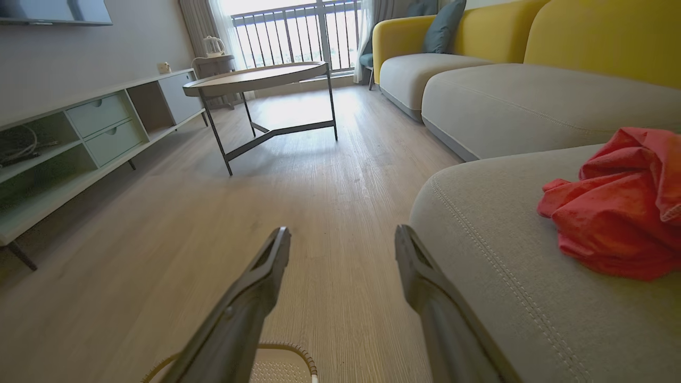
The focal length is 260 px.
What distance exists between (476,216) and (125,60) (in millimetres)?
2667

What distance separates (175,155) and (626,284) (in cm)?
223.7

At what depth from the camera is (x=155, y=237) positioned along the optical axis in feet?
3.423

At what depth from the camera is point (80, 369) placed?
0.602 metres

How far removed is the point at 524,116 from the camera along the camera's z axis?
0.743 meters

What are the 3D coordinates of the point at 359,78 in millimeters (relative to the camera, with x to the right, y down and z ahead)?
(253, -1411, 3335)

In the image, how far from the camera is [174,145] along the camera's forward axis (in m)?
2.118

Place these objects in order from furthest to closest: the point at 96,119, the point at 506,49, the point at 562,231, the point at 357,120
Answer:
the point at 357,120 > the point at 506,49 > the point at 96,119 > the point at 562,231

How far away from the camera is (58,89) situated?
1425 mm

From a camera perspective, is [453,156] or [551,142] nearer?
[551,142]

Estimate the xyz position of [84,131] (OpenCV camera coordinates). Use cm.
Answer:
(-123.3, -28.2, 122.4)

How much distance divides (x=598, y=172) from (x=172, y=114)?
226.8 centimetres

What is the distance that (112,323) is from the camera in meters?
0.710

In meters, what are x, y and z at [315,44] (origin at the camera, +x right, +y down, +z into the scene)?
(-0.311, -1.906, 3.420)

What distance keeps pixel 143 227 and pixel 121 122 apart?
0.747 metres

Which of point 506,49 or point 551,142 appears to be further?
point 506,49

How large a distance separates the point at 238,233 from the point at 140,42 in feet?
7.441

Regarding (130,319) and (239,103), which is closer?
(130,319)

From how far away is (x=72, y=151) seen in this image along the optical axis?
1227 mm

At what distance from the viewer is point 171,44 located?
262.1cm

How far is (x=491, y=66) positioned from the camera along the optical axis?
4.172 ft

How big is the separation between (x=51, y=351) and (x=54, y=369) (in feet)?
0.239

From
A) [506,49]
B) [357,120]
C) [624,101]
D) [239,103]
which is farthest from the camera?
[239,103]
